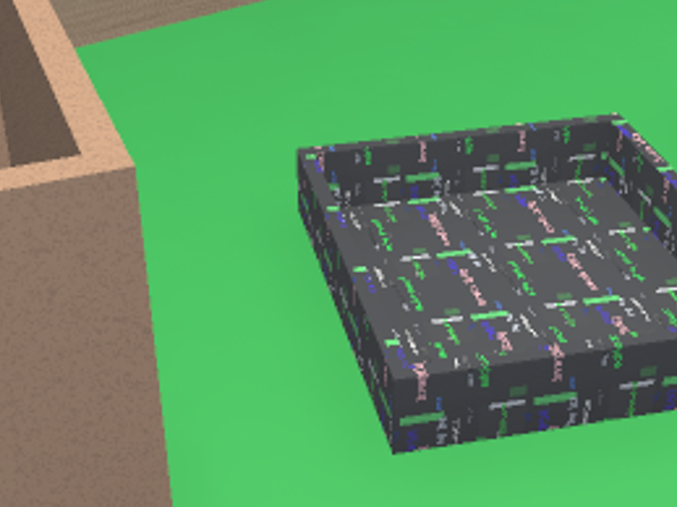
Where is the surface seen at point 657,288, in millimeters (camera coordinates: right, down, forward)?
(147, 16, 550)

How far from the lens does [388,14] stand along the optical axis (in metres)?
0.863

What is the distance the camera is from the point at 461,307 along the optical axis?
1.770 ft

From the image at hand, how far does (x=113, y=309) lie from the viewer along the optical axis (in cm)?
31.9

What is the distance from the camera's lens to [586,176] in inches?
25.21

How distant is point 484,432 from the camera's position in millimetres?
465

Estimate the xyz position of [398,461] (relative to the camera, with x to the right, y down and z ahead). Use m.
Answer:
(0.023, 0.079, 0.457)

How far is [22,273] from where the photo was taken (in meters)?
0.304

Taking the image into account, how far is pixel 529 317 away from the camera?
53.2 centimetres

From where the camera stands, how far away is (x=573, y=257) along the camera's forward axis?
574mm

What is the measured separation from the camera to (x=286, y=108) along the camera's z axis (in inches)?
28.66

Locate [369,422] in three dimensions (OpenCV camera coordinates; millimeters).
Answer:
(12, 67, 477)
